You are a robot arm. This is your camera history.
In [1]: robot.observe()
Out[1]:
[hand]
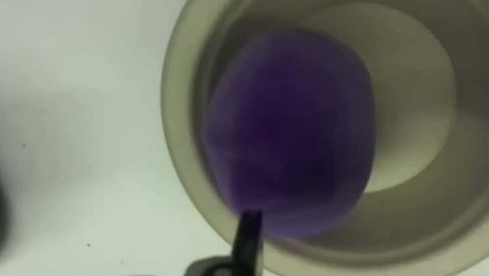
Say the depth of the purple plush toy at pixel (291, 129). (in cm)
15.1 cm
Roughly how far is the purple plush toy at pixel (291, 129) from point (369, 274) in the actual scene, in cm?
8.9 cm
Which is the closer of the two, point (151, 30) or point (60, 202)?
Point (151, 30)
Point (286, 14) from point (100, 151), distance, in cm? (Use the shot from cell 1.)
12.4 cm
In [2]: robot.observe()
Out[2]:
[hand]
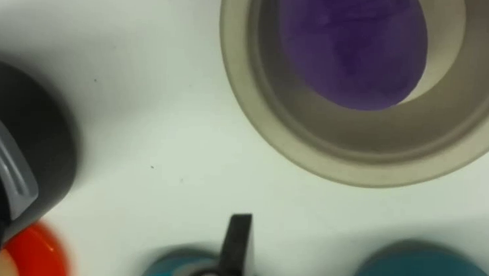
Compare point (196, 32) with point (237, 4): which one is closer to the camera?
Point (237, 4)
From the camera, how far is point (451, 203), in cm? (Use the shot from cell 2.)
29.1 cm
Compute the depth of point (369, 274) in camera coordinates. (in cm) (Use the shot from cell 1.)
20.2 cm
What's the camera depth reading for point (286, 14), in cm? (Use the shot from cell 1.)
20.5 cm
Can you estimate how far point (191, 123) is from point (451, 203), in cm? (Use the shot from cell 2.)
17.1 cm
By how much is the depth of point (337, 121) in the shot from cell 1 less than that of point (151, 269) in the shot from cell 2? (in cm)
20.2 cm
